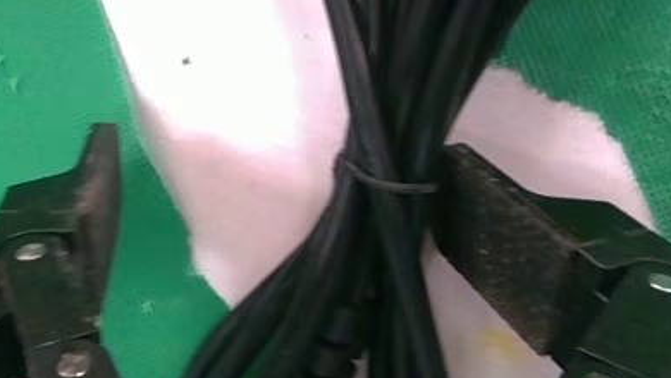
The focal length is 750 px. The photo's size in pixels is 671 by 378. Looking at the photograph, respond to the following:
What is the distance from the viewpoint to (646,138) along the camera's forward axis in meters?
0.168

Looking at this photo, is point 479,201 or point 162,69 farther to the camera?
point 162,69

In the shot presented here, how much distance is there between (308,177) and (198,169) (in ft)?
0.091

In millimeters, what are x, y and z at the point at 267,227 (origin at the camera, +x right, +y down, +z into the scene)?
(-17, 9, 184)

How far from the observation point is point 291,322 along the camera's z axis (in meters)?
0.162

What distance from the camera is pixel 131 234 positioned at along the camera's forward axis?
189 mm

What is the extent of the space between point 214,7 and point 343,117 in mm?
41

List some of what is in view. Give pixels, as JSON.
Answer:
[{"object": "cord", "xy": [406, 55]}]

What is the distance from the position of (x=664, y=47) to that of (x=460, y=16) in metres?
0.053

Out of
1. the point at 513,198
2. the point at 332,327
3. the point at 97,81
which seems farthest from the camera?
the point at 97,81

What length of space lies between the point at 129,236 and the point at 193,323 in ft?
0.091

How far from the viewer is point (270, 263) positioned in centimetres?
18.5

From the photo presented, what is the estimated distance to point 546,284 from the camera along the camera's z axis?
0.429ft

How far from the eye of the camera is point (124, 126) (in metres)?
0.184

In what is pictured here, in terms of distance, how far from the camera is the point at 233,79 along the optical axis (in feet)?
0.584

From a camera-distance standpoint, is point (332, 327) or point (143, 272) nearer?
point (332, 327)

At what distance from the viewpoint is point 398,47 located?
5.72 inches

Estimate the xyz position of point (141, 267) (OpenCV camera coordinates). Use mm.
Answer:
(-51, 20, 191)
